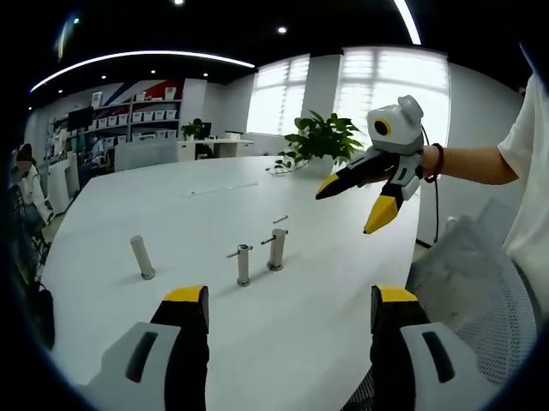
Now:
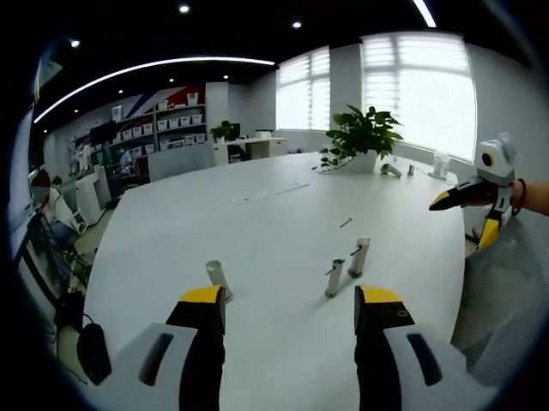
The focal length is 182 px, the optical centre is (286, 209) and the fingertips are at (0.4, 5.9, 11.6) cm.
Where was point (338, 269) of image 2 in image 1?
[243, 255]
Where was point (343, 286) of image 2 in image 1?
[258, 276]
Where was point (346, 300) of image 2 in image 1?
[258, 289]
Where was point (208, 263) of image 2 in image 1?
[134, 237]
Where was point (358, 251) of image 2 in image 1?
[271, 241]
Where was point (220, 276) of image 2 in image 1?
[141, 251]
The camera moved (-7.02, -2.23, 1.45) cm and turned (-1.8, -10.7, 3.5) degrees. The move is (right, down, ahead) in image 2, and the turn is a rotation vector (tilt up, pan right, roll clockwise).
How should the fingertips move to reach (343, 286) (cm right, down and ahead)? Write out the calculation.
Match in image 1: (258, 276)
Lens distortion: too large to triangulate
Estimated depth ≈ 24.7 cm
Right of the camera ≈ 8.5 cm
Down from the camera ≈ 11.6 cm
Offset = (right, down, depth) - fingertips = (8.5, 11.6, 24.7) - (0.4, 5.9, 11.6) = (8.1, 5.7, 13.1) cm
Between the fingers? no
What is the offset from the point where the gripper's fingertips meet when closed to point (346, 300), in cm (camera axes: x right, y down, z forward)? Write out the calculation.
Match in image 1: (258, 289)
Lens distortion: too large to triangulate
Estimated depth ≈ 22.2 cm
Right of the camera ≈ 8.4 cm
Down from the camera ≈ 12.8 cm
Offset = (right, down, depth) - fingertips = (8.4, 12.8, 22.2) - (0.4, 5.9, 11.6) = (8.0, 6.9, 10.6) cm
Between the fingers? no
